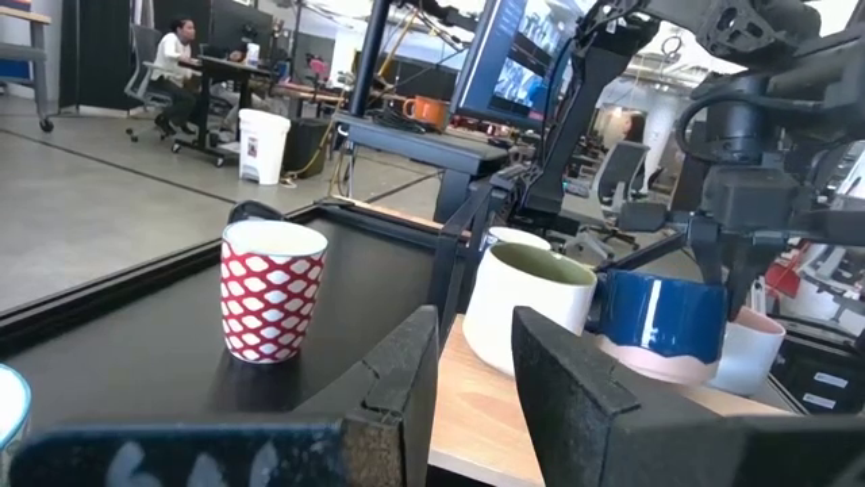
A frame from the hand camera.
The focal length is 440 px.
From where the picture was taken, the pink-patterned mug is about 34 cm away.
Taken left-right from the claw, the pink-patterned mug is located 14 cm to the left.
